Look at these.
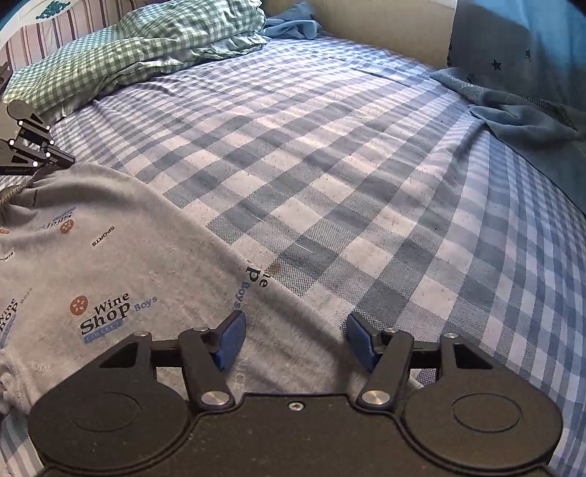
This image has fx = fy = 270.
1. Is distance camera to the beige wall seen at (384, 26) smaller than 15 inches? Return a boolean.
false
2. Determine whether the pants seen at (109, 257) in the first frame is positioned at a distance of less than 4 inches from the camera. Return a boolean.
false
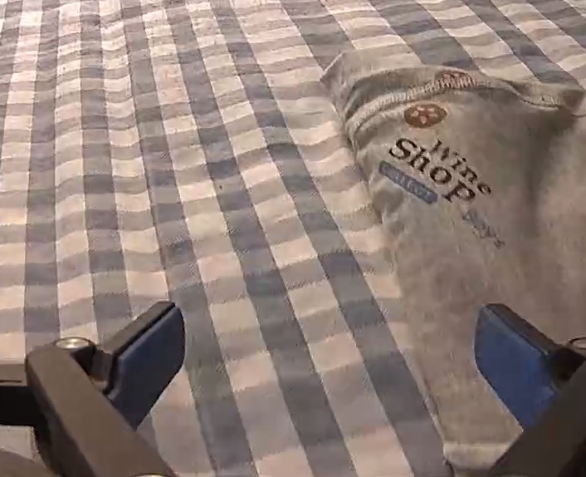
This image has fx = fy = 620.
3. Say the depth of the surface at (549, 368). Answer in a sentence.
Its depth is about 3.8 inches.
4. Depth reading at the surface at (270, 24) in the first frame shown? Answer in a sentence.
The depth is 27.3 inches.
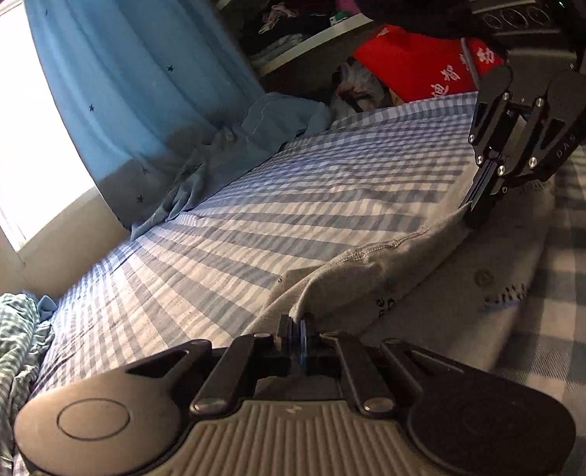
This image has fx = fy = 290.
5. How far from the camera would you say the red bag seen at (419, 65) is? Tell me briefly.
Somewhere near 22.9 inches.
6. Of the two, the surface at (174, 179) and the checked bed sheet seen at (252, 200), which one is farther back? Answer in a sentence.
The surface at (174, 179) is more distant.
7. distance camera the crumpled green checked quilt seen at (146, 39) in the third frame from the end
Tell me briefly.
About 15.4 inches from the camera.
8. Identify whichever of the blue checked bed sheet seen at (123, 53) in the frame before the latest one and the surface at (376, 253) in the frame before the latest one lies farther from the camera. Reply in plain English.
The blue checked bed sheet seen at (123, 53) in the frame before the latest one.
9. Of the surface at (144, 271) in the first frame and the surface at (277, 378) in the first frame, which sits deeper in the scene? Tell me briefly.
The surface at (144, 271) in the first frame, I'd say.
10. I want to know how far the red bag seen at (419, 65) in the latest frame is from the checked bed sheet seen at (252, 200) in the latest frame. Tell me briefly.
Straight line: 21.5 inches.
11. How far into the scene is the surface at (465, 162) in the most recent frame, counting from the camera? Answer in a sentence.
I'd say 13.9 inches.
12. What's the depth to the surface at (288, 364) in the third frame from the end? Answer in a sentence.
It's roughly 5.9 inches from the lens.
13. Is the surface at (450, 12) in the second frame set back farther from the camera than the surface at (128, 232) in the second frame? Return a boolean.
true
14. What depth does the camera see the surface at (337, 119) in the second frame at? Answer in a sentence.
It's about 12.2 inches away.
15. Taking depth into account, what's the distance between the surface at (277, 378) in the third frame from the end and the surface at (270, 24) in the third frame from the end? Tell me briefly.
About 39.9 inches, straight-line.
